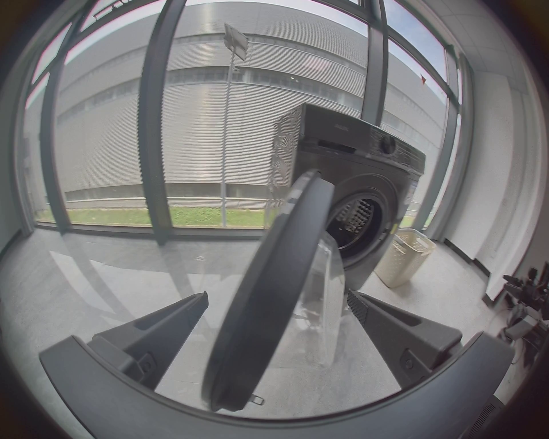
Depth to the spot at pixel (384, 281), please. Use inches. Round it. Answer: 34 in
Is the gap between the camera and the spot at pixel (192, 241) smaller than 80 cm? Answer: no
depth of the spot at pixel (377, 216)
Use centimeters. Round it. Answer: 55 cm
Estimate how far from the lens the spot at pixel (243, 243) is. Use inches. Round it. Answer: 45 in
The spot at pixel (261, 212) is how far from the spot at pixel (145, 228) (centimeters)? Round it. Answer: 99 cm
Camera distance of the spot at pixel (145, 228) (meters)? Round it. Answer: 1.00 m
